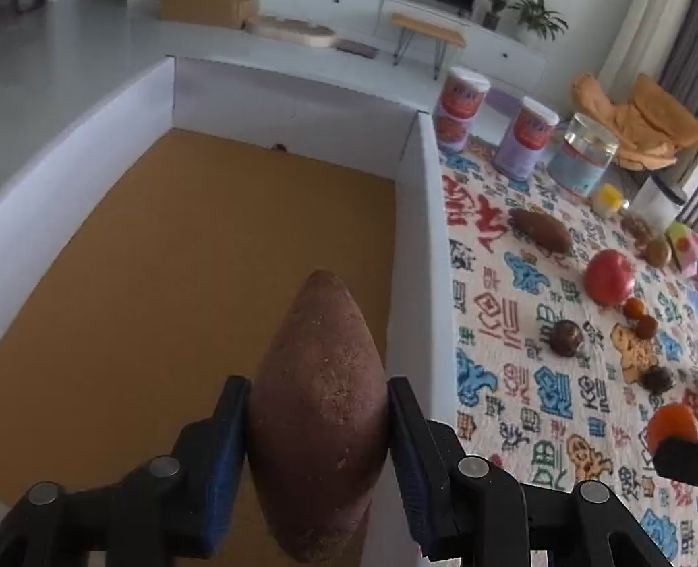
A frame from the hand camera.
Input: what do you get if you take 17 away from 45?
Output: 28
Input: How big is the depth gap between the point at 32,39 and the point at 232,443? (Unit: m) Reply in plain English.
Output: Behind the point at 232,443, at a greater camera distance, sits the point at 32,39, by 1.859 meters.
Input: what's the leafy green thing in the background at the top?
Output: a potted plant
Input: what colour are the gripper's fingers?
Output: the gripper's fingers are mostly black.
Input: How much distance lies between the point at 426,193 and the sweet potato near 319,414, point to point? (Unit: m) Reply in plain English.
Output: Going straight from the point at 426,193 to the sweet potato near 319,414 covers 0.265 meters.
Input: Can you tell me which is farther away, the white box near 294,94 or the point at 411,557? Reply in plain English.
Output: Depth comparison of the white box near 294,94 and the point at 411,557: the farther is the white box near 294,94.
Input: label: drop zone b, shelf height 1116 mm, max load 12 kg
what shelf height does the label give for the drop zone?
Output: the label gives a shelf height of 1116 mm.
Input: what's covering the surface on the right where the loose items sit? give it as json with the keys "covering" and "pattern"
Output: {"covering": "cloth", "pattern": "colourful printed symbols and figures on a pale background"}
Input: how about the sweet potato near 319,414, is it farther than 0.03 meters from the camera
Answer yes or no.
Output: yes
